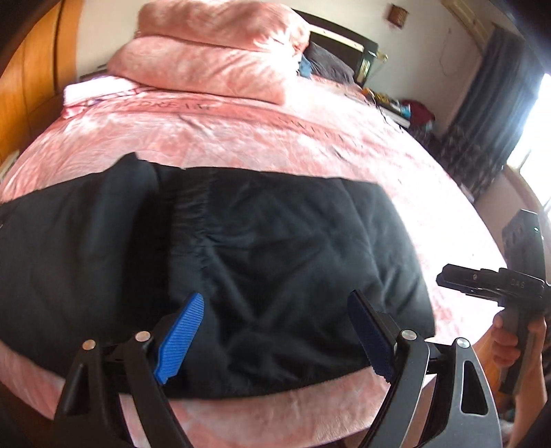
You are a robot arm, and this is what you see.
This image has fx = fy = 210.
* **the black pants at (214, 272) camera depth:** 16.2 centimeters.
* **camera depth of the big bed at (310, 151):** 39.7 centimeters.
* **depth of point (425, 171):** 60.6 centimeters.
* **point (107, 304)/point (349, 139) closer to camera:** Point (107, 304).
* **true distance the big bed at (310, 151) to the black pants at (214, 272):** 32.8 centimeters.
